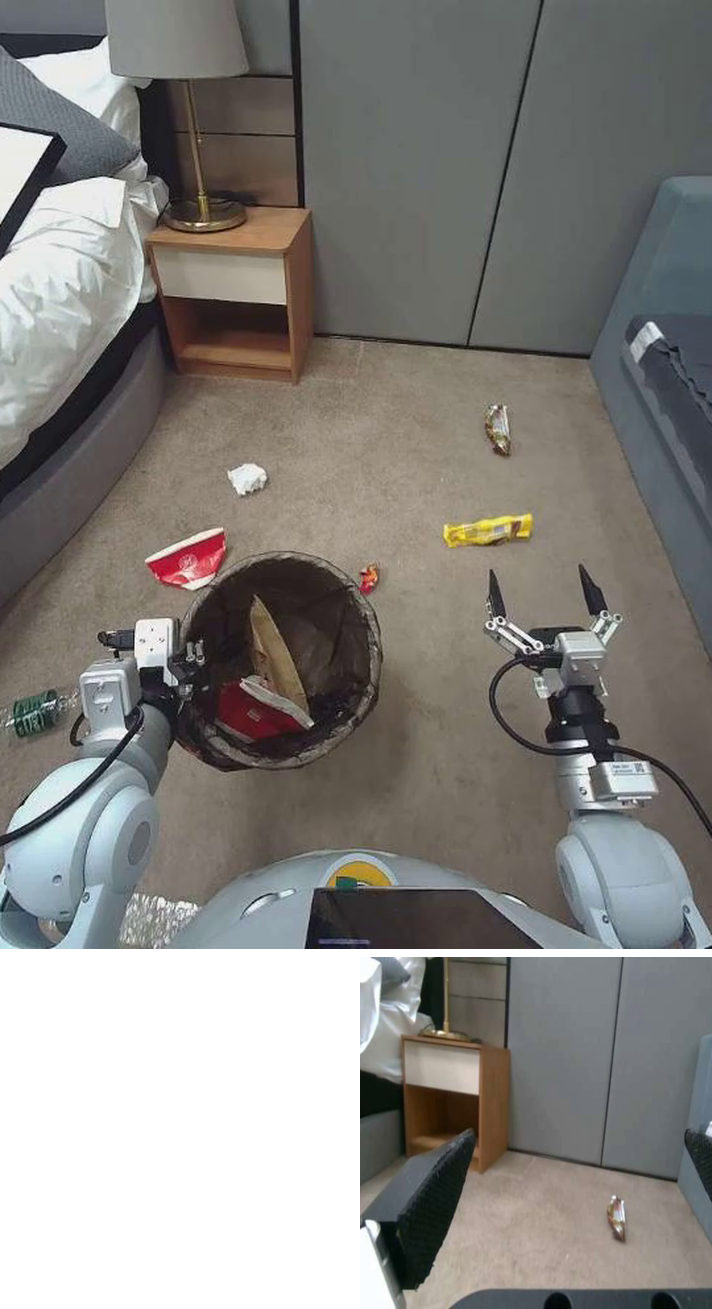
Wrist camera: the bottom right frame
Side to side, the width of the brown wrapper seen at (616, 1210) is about 6.4 centimeters.
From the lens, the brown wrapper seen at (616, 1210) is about 90.1 centimeters away.
